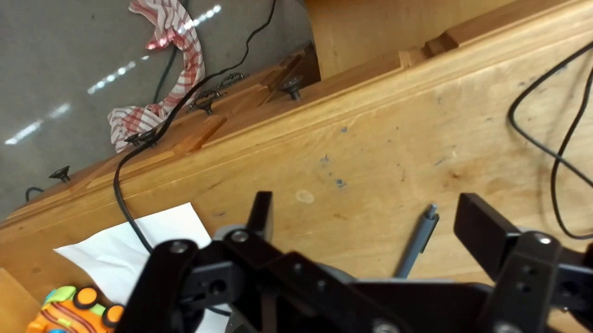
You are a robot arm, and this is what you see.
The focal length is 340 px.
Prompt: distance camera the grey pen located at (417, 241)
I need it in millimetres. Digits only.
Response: 297

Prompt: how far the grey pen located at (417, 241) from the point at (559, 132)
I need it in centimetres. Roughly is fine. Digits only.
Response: 13

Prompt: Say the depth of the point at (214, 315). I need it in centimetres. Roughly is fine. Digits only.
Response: 42

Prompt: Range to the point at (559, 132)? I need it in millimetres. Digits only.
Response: 234

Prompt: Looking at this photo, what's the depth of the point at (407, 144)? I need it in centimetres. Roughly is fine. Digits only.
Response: 26

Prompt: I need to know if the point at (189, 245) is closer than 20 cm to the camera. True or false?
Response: True.

